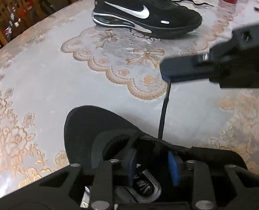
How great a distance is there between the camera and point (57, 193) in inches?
2.51

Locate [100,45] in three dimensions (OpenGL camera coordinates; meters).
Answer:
(-0.070, 0.141, -0.405)

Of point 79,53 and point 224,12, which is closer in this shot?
point 79,53

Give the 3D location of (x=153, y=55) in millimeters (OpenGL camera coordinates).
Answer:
(51, 107, -369)

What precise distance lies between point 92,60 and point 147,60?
12.0cm

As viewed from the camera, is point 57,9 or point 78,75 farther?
point 57,9

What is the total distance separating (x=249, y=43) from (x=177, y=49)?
0.289 metres

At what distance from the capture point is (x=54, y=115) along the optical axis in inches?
11.68

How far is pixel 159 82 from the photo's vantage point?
32.3 centimetres

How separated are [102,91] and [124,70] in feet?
0.211

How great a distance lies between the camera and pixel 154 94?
1.009ft

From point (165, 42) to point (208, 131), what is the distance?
9.34 inches

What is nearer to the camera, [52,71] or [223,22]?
[52,71]

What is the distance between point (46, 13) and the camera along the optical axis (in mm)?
1245

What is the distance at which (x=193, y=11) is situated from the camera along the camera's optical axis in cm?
37.4

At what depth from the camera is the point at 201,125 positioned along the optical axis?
0.264 meters

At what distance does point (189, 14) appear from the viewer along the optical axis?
14.39 inches
